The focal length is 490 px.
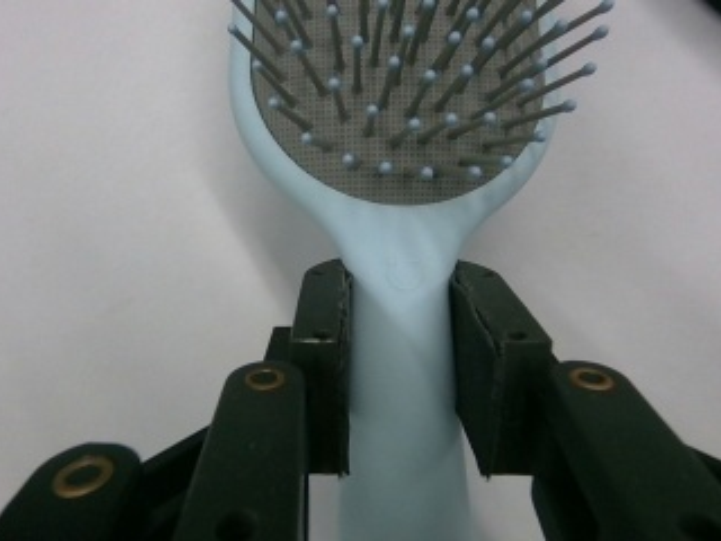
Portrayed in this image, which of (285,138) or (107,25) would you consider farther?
(107,25)

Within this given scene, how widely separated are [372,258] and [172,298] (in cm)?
6.9

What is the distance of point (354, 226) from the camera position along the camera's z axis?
0.090 metres

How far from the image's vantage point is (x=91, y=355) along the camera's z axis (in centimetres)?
12.7

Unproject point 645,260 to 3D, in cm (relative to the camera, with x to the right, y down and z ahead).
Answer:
(8.3, -0.3, 14.2)

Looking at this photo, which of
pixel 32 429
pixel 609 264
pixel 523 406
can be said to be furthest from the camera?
pixel 609 264

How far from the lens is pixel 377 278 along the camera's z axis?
0.089 m

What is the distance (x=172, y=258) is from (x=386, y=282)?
2.93 inches

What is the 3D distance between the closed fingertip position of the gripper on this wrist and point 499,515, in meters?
0.060

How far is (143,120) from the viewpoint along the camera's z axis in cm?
14.9

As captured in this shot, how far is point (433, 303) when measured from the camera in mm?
89

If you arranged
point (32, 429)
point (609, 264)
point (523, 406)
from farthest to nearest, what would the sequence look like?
point (609, 264) → point (32, 429) → point (523, 406)

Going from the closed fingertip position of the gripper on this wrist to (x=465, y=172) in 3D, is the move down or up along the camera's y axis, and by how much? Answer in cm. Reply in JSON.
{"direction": "up", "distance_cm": 2.4}

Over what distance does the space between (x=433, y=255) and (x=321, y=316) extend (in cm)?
2.6

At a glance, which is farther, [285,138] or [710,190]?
[710,190]

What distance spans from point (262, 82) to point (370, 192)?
0.028m

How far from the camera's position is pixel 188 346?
12.9 centimetres

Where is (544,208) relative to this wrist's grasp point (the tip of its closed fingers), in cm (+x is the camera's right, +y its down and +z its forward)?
(4.7, -2.5, 3.4)

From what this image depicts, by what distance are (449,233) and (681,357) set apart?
0.088m

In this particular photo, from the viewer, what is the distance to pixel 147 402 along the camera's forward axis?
12.4 centimetres

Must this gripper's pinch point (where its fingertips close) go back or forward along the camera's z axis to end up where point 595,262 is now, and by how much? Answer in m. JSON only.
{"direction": "forward", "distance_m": 0.029}

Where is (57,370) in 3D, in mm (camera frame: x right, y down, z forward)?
(-78, 26, 125)

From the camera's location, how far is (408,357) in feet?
0.281

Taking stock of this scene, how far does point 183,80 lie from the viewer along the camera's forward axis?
0.507ft

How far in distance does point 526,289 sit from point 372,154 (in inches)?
2.78

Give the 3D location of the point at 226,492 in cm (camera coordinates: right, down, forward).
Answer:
(-1.3, 2.2, 4.8)

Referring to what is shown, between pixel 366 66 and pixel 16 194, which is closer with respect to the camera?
pixel 366 66
